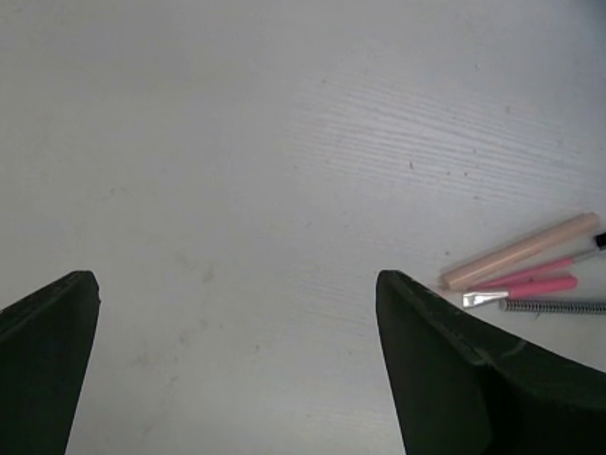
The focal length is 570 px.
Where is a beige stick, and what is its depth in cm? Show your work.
Position in the image: (465, 276)
Endpoints: (443, 286), (598, 218)
Size in pixels = √((598 - 443)² + (286 - 218)²) = 169 px
True size ≈ 13.5 cm
Distance from the camera = focal length · true size / size in pixels = 570 · 13.5 / 169 = 45.5 cm
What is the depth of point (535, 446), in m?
0.066
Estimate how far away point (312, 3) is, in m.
0.434
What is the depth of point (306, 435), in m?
0.431
